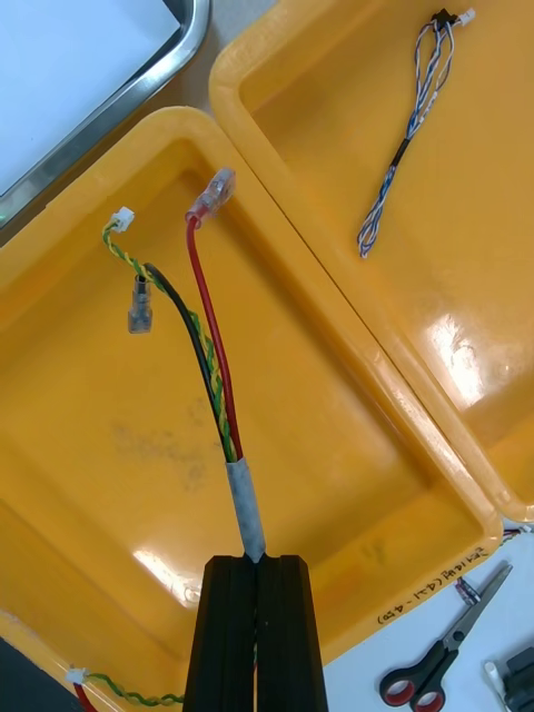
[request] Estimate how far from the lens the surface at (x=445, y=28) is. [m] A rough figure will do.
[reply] It's 0.27 meters away.
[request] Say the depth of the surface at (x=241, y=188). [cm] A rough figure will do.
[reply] The surface at (x=241, y=188) sits about 23 centimeters away.
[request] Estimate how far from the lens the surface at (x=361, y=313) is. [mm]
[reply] 249 millimeters from the camera.
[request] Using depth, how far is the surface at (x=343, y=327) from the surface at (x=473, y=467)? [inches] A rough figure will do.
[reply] Straight line: 5 inches.
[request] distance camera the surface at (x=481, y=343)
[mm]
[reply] That's 326 millimeters.
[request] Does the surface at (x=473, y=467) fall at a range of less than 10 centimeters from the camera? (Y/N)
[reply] N.
